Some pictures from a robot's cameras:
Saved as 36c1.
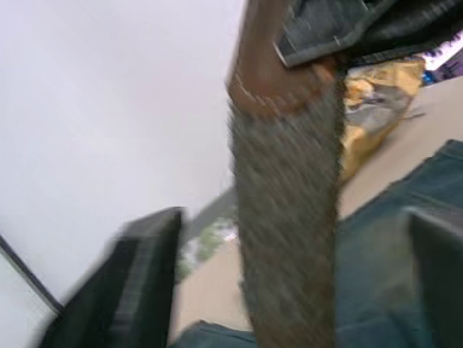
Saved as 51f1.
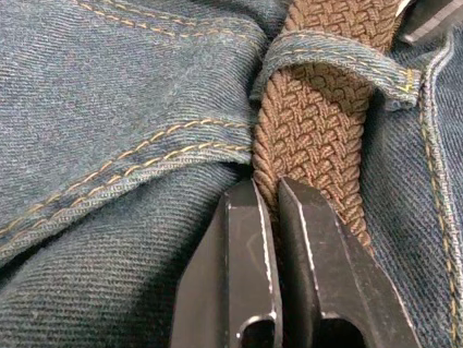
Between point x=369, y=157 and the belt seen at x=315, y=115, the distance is 22 millimetres.
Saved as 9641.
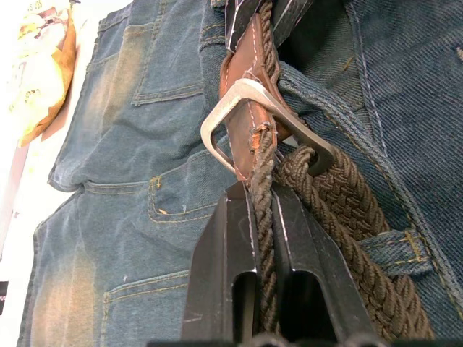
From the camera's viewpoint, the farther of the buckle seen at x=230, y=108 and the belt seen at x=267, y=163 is the buckle.
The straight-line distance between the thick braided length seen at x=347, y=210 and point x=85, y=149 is 332 millimetres.
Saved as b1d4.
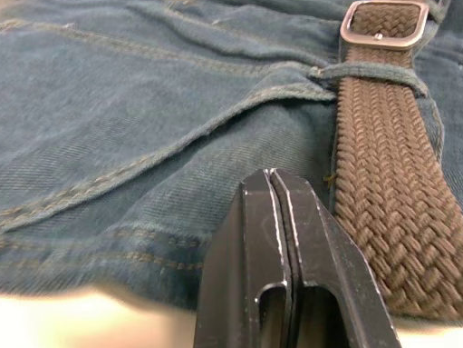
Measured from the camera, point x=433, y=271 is 80 millimetres away.
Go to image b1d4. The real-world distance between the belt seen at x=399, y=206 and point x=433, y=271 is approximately 17 millimetres.
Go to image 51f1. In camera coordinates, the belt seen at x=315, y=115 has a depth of 98 millimetres.
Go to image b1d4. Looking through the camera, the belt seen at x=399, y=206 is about 90 millimetres away.
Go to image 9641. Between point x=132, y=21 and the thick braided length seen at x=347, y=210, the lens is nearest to the thick braided length seen at x=347, y=210.
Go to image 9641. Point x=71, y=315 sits 264 millimetres from the camera.
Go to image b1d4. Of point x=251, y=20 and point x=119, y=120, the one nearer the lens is point x=119, y=120.
